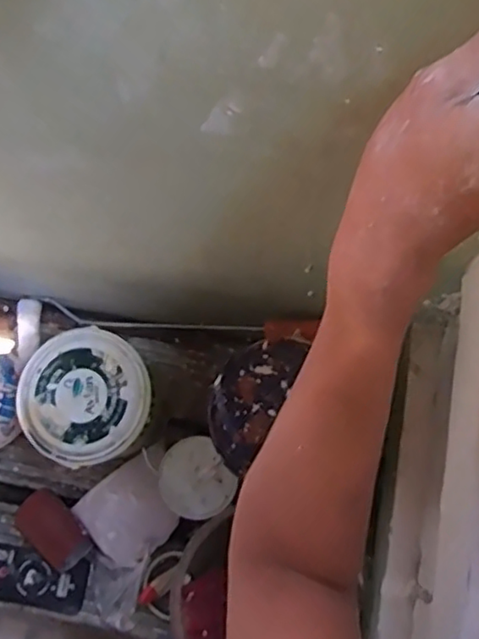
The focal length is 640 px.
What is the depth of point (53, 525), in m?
0.937
